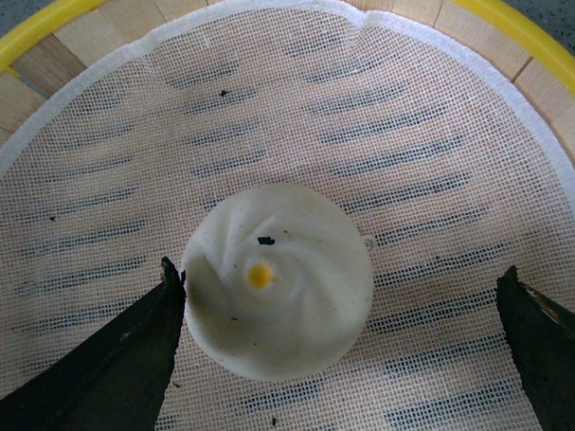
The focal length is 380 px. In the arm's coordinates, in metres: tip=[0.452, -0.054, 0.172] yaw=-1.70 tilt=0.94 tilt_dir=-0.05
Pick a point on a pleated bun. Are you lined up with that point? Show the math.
Pleated bun: pixel (274, 278)
Where the gripper would land, going straight down: (335, 288)
Error right in the image ≈ -0.015 m
Error up in the image ≈ -0.001 m
Image right, in the arm's axes = (cos(yaw), sin(yaw)) = (cos(-1.70), sin(-1.70)) = (-0.129, -0.992)
Image up, in the arm's axes = (-sin(yaw), cos(yaw)) = (0.992, -0.129)
Move = error right × image right + error up × image up = -0.015 × (-0.129, -0.992) + (-0.001) × (0.992, -0.129) = (0.001, 0.015) m
New position = tip + move = (0.452, -0.054) + (0.001, 0.015) = (0.453, -0.039) m
Length of the move = √(0.001² + 0.015²) = 0.015 m
Lined up (within 0.02 m)? 0.015 < 0.02, so yes
